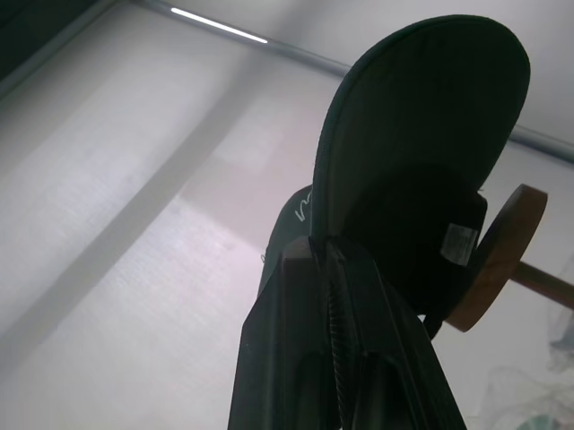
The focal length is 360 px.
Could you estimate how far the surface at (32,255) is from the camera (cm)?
72.4 centimeters.

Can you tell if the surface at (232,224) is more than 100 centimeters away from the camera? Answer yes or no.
No.

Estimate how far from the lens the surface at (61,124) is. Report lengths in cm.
86.4 centimeters.

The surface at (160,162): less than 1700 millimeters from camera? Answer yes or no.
Yes.

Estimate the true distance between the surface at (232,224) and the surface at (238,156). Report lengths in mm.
159 millimeters.

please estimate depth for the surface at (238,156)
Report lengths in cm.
76.9 centimeters.

